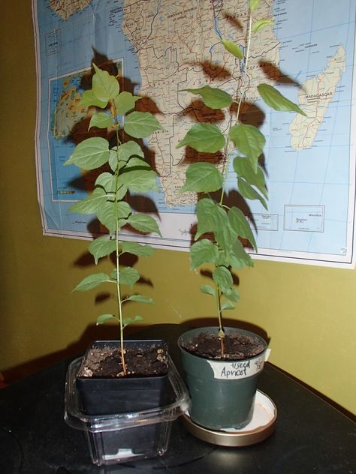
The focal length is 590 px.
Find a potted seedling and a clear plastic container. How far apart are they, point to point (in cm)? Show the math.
Potted seedling: at (119, 361), depth ≈ 66.5 cm
Clear plastic container: at (128, 424), depth ≈ 62.7 cm
Difference in the image plane ≈ 6.1 cm
Depth difference = 66.5 − 62.7 = 3.8 cm
Straight-line distance = √(difference in the image plane² + depth difference²) = √(6.1² + 3.8²) = 7.2 cm
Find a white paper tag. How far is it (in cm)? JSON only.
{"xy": [236, 368], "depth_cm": 63.7}
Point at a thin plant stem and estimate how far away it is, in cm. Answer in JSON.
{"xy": [230, 154], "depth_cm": 67.6}
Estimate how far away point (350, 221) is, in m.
0.782
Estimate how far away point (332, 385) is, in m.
0.838
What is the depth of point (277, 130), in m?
0.830
